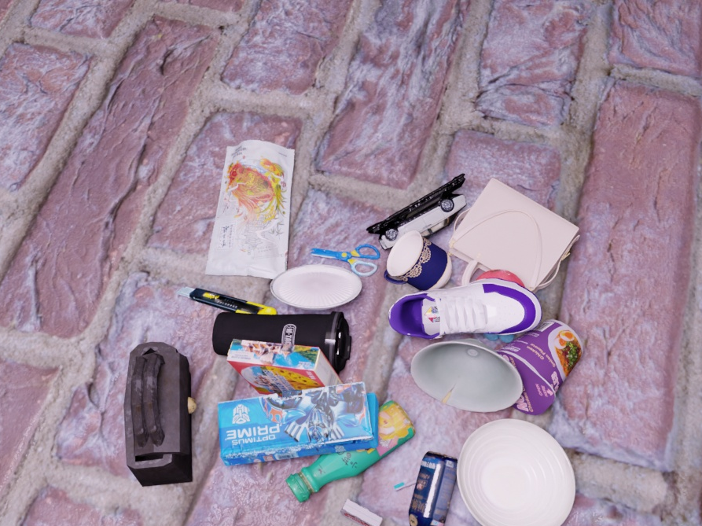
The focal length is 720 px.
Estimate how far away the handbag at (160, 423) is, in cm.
109.2
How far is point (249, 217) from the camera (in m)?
1.31
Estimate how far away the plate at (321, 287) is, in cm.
123.4
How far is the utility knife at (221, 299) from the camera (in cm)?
126.7
